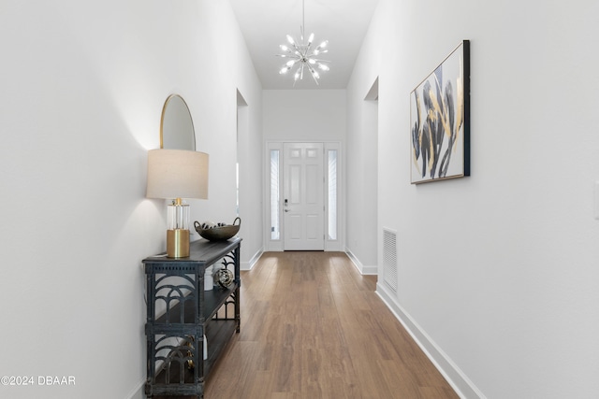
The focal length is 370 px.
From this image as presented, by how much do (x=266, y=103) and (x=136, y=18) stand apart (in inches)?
214

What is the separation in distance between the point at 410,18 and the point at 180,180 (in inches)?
90.9

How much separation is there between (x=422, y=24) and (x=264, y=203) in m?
4.93

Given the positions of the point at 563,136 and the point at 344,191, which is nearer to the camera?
the point at 563,136

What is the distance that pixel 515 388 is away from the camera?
1523 millimetres

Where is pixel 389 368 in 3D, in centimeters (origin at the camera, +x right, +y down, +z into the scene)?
(57, 106, 234)

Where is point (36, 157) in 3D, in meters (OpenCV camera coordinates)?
(-0.84, -0.14, 1.20)

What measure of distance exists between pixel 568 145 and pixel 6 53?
1.76 metres

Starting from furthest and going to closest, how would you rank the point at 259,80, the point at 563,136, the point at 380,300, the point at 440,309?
the point at 259,80 > the point at 380,300 > the point at 440,309 > the point at 563,136

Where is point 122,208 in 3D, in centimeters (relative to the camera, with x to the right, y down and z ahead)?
(-83, 4, 175)

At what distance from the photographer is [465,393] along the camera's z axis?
6.39ft

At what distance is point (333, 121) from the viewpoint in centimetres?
727

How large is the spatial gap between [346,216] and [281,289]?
303 centimetres

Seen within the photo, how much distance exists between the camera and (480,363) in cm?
181

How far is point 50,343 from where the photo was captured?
126 cm

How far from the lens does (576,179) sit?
1.20 metres

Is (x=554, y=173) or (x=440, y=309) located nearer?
(x=554, y=173)

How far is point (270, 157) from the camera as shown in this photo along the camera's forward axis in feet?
23.8

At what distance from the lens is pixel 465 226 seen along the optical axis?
198 centimetres

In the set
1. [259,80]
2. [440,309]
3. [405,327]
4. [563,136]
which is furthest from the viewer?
[259,80]

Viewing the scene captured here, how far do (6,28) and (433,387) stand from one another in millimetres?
2459

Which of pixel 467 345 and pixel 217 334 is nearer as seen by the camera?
pixel 467 345

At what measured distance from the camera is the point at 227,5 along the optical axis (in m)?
4.09
